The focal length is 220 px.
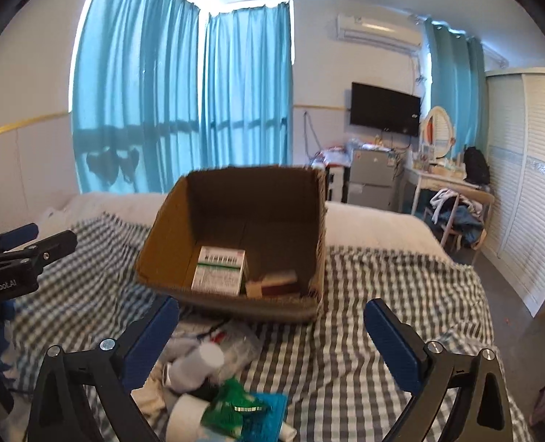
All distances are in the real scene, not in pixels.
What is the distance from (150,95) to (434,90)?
252.2 centimetres

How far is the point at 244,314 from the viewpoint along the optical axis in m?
0.30

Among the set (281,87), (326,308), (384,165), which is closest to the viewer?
(326,308)

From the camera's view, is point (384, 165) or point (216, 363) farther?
point (384, 165)

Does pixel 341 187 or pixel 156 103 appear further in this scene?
pixel 341 187

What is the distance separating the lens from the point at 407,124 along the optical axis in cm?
173.9

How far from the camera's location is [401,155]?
1870mm

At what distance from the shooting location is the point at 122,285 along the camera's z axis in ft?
1.34

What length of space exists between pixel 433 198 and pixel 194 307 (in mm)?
1862

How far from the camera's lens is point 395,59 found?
1.52 meters

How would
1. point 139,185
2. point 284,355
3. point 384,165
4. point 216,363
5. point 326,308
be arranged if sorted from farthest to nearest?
point 384,165
point 139,185
point 326,308
point 284,355
point 216,363

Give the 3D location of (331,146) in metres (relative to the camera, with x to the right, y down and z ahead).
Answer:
(0.567, -0.723, 2.030)

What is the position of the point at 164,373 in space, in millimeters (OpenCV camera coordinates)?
(-135, 187, 209)

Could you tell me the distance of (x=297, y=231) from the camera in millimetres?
456

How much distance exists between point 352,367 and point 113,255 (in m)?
0.54

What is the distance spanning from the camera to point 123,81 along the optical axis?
3.089ft

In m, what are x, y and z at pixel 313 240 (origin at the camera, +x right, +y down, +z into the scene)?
(0.080, 0.038, 0.438)

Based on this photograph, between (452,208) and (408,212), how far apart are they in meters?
0.60

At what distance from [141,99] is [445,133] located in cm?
262.5

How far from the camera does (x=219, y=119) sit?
2157mm

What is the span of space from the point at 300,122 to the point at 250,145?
575mm

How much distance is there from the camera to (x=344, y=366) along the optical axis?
23.6 centimetres

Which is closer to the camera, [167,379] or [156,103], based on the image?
[167,379]
